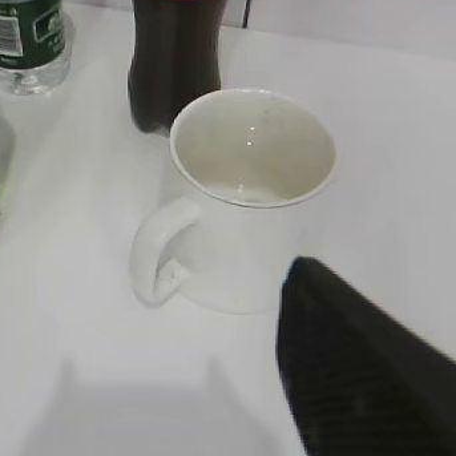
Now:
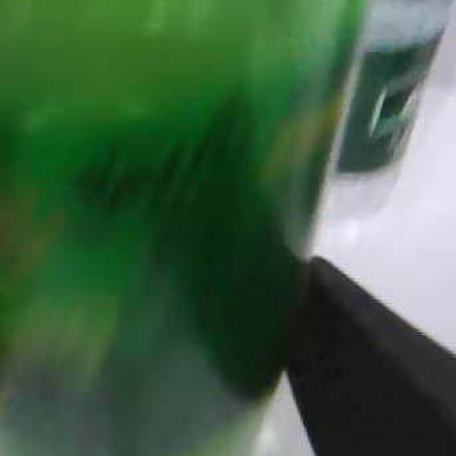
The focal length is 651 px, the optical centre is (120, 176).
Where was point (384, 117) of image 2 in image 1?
[38, 36]
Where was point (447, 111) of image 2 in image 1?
[96, 24]
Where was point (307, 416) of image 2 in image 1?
on the gripper
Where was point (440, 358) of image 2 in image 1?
on the gripper
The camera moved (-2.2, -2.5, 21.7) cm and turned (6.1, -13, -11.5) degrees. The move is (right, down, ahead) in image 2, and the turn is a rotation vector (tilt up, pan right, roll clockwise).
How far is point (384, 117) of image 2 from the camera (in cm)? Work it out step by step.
In image 1: (38, 36)
Lens distortion: small
With the camera's turn undone = (38, 36) rotated by (-6.1, 13, 11.5) degrees = (208, 108)
Parallax in x = 208 - 384 = -176 px
Pixels from centre = 208 - 120 = 88 px
Depth = (focal length * move right - pixels from centre * move ahead) / parallax = (651 * (-2.2) - 88 * 21.7) / (-176) = (-1432.2 - 1909.6) / (-176) = -3341.8 / (-176) = 19.0 cm
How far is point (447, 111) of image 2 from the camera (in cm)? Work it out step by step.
In image 1: (96, 24)
Lens distortion: small
With the camera's turn undone = (96, 24) rotated by (-6.1, 13, 11.5) degrees = (268, 106)
Parallax in x = 268 - 447 = -179 px
Pixels from centre = 268 - 120 = 148 px
Depth = (focal length * move right - pixels from centre * move ahead) / parallax = (651 * (-2.2) - 148 * 21.7) / (-179) = (-1432.2 - 3211.6) / (-179) = -4643.8 / (-179) = 25.9 cm
